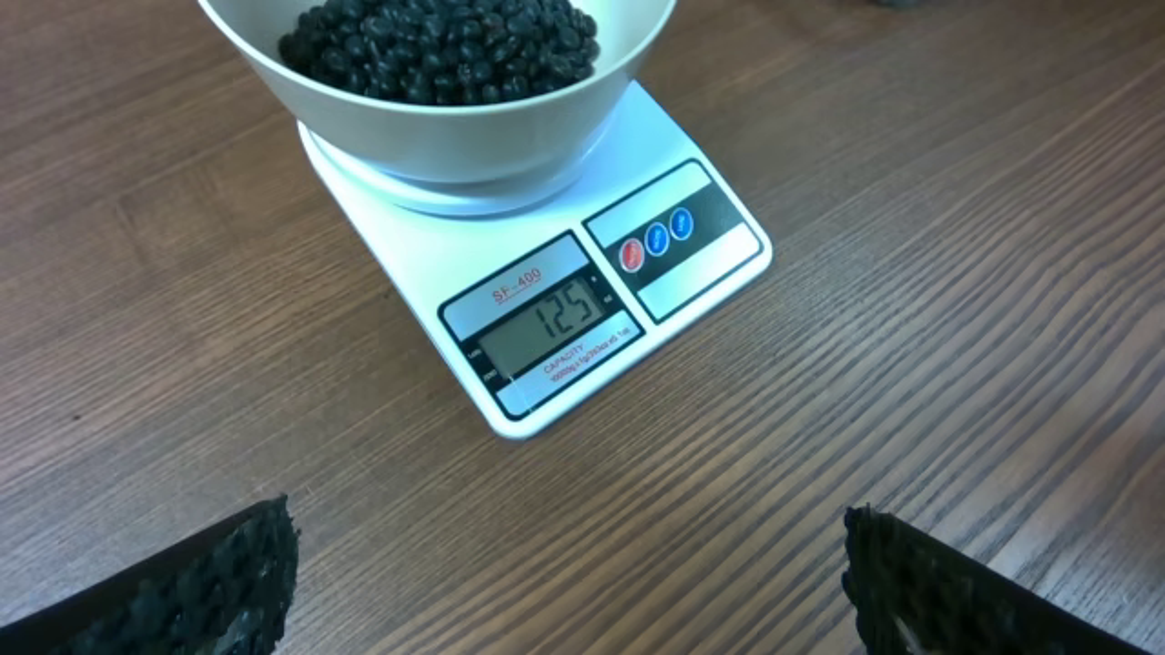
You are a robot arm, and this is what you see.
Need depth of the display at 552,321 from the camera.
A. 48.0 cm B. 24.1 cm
B. 24.1 cm

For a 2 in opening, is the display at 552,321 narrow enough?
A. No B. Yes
B. Yes

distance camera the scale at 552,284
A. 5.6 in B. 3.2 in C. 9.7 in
C. 9.7 in

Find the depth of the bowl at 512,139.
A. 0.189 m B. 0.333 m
A. 0.189 m

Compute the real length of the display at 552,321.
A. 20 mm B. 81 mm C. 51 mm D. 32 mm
C. 51 mm

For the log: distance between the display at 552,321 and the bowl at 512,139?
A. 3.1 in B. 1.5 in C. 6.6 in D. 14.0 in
A. 3.1 in

